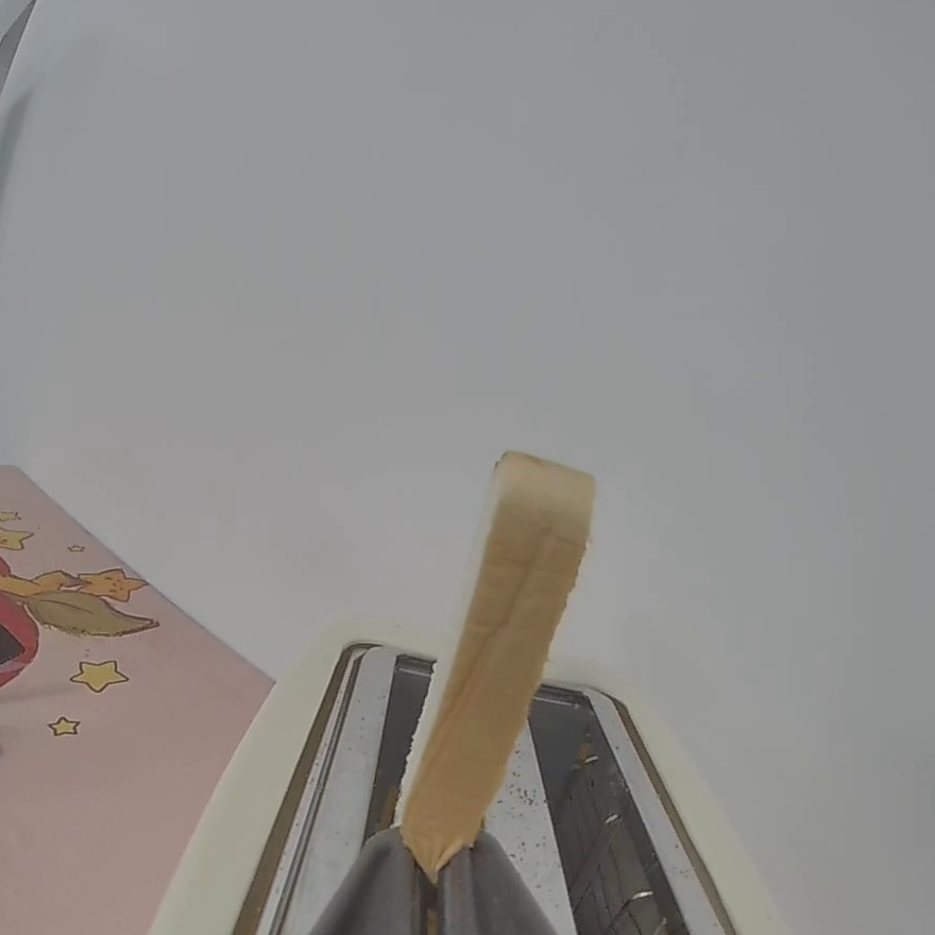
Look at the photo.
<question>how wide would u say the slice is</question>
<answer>The width of the slice is 1.3cm.</answer>
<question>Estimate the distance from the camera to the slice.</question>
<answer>The depth of the slice is 6.4cm.</answer>
